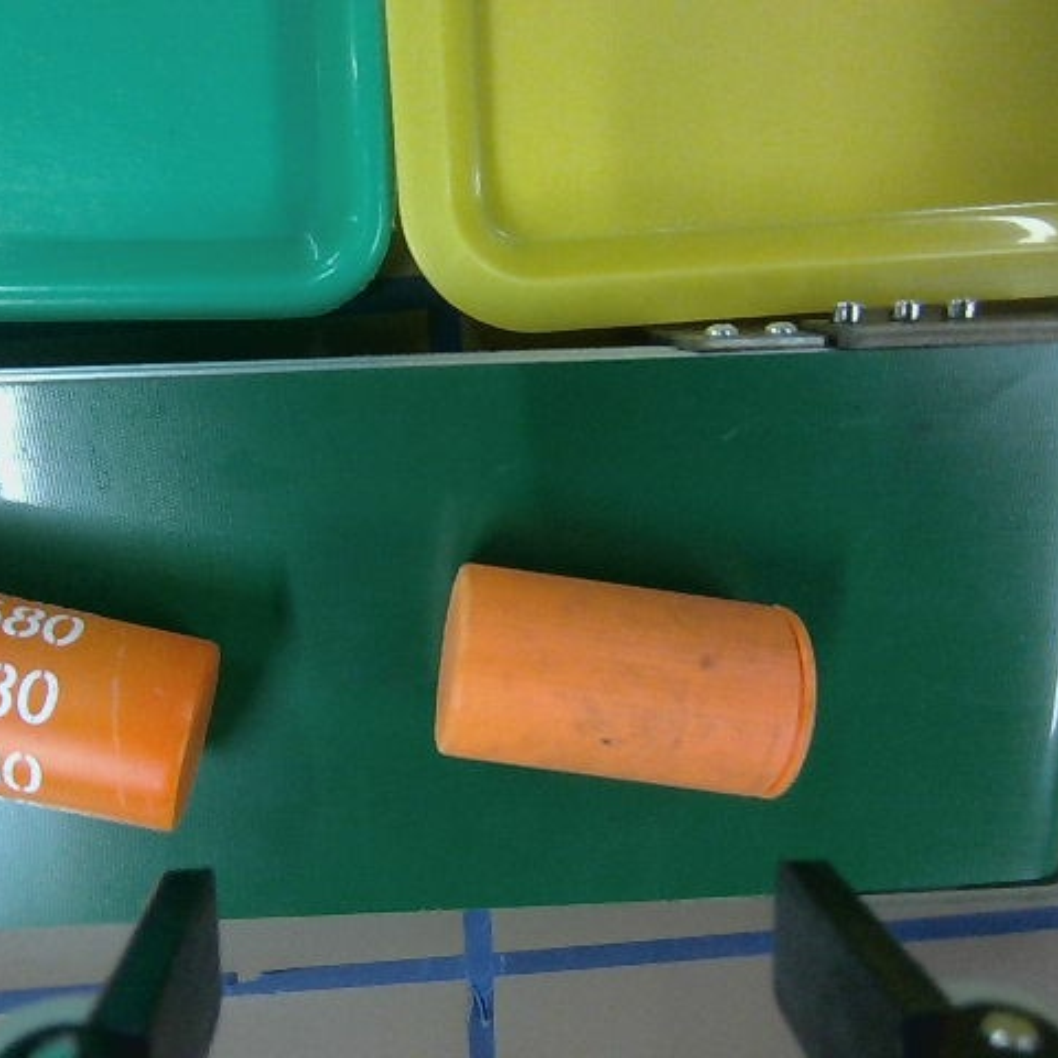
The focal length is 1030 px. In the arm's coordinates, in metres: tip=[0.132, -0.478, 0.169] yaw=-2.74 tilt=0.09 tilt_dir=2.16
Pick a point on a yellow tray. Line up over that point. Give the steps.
Yellow tray: pixel (613, 164)
Spot straight below the gripper: (460, 715)
Offset right in the picture: about 0.051 m
Offset up in the picture: about 0.131 m
Picture right, in the arm's axes = (cos(yaw), sin(yaw)) = (cos(-2.74), sin(-2.74)) = (-0.920, -0.391)
Picture up, in the arm's axes = (-sin(yaw), cos(yaw)) = (0.391, -0.920)
Move = offset right * picture right + offset up * picture up = 0.051 * (-0.920, -0.391) + 0.131 * (0.391, -0.920) = (0.004, -0.140) m
New position = tip + move = (0.132, -0.478) + (0.004, -0.140) = (0.136, -0.618) m
Distance to move = sqrt(0.004^2 + (-0.140)^2) = 0.140 m
Lined up to begin with (within 0.02 m)? 0.140 >= 0.02, so no
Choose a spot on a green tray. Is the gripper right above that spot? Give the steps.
Green tray: pixel (285, 512)
Spot straight below the gripper: (460, 715)
Offset right in the picture: about -0.041 m
Offset up in the picture: about 0.044 m
Picture right, in the arm's axes = (cos(yaw), sin(yaw)) = (cos(-2.74), sin(-2.74)) = (-0.920, -0.391)
Picture up, in the arm's axes = (-sin(yaw), cos(yaw)) = (0.391, -0.920)
Move = offset right * picture right + offset up * picture up = -0.041 * (-0.920, -0.391) + 0.044 * (0.391, -0.920) = (0.055, -0.024) m
New position = tip + move = (0.132, -0.478) + (0.055, -0.024) = (0.187, -0.502) m
Distance to move = sqrt(0.055^2 + (-0.024)^2) = 0.060 m
Lined up (within 0.02 m)? 0.060 >= 0.02, so no
